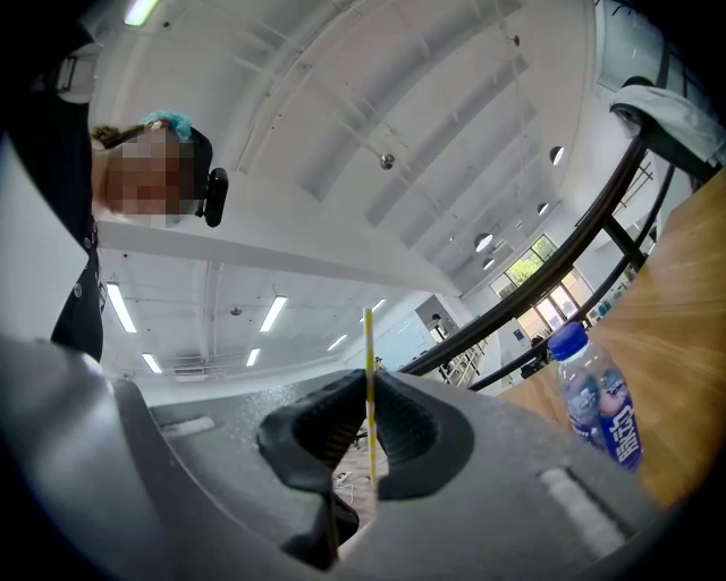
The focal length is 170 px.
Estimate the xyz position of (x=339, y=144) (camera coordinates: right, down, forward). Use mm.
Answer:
(-399, -2183, 2158)

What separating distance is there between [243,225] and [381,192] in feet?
9.33

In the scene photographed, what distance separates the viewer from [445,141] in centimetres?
265.5

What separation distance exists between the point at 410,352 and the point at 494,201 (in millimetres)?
5668

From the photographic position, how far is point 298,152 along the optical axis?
6.525ft

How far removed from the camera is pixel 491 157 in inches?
127.12

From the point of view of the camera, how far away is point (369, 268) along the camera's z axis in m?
2.25

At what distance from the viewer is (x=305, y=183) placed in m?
2.44

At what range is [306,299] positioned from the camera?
4639 mm

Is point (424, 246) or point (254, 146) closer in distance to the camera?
point (254, 146)

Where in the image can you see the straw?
[369,339]

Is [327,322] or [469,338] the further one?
[327,322]

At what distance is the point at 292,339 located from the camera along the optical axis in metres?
5.92

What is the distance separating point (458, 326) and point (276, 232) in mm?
5121

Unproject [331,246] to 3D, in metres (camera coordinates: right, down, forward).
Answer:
(-0.402, -0.489, 1.975)

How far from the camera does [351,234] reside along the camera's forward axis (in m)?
2.62

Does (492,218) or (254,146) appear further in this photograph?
(492,218)

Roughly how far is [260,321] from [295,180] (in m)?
3.87
